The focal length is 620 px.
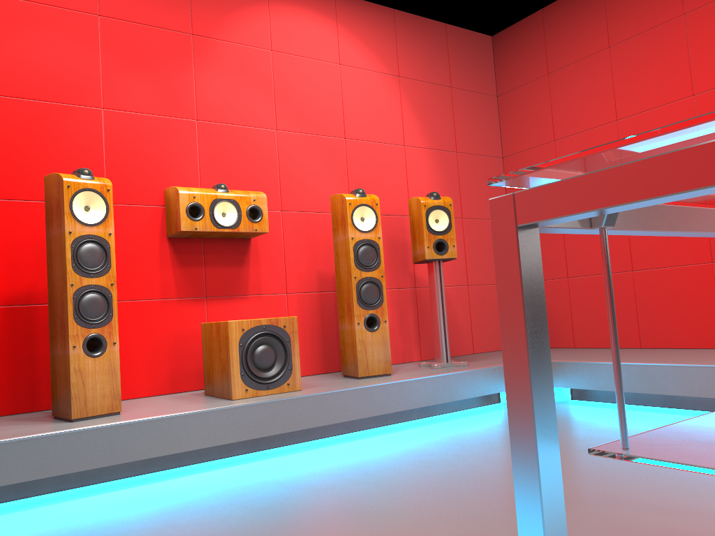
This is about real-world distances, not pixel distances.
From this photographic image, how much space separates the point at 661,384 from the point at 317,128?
2.45 metres

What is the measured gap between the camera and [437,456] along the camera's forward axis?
2.52 meters

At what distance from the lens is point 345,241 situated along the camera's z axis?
11.2 feet

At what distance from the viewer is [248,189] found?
3.63 metres

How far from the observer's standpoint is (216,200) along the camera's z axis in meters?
3.26

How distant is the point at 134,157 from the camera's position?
10.7ft

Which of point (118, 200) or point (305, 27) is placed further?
point (305, 27)

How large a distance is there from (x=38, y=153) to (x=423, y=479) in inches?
92.8

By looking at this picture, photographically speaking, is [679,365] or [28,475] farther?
[679,365]

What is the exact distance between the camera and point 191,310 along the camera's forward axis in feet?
11.0

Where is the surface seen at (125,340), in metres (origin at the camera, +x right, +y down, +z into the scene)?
(-1.18, 0.37, 3.15)

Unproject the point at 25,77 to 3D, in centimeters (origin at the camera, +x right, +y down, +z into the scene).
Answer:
(-161, -93, 301)

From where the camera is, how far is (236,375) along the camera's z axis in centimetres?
282

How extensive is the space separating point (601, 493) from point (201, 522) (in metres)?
1.23

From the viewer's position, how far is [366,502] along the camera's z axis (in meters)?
1.97

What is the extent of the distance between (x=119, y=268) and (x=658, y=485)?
8.45ft

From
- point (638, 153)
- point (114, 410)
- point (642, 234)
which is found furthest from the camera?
point (114, 410)

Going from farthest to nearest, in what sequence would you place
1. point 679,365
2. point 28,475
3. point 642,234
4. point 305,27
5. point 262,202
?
point 305,27, point 262,202, point 679,365, point 28,475, point 642,234

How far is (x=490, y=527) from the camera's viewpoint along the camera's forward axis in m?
1.67

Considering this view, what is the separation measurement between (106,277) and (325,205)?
5.31ft

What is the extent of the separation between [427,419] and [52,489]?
6.05ft

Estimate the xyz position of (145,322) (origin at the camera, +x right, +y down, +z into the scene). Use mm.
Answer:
(-1100, 284, 3213)

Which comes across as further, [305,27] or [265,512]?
[305,27]
